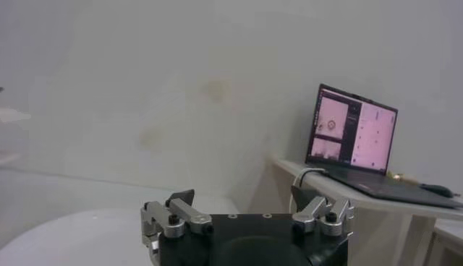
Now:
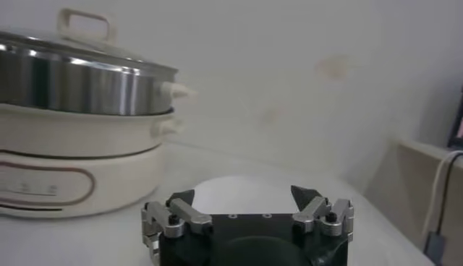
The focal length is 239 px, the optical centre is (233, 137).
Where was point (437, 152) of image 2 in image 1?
[295, 169]
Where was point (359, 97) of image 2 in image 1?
[236, 121]
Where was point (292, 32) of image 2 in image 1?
[170, 58]
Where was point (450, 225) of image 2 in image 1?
hidden
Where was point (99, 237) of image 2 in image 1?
out of view
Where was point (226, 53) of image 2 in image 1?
[97, 73]
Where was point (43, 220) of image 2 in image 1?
out of view
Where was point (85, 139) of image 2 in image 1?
out of view
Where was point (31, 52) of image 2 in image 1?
out of view
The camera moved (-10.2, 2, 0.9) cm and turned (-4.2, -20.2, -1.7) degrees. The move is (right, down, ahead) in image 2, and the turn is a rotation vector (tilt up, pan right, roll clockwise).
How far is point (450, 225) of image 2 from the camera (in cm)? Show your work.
In image 1: hidden, so can't triangulate
Depth by eye ≈ 50.9 cm
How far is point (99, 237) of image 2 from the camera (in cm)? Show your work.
In image 1: out of view, so can't triangulate
Depth by eye ≈ 30.3 cm
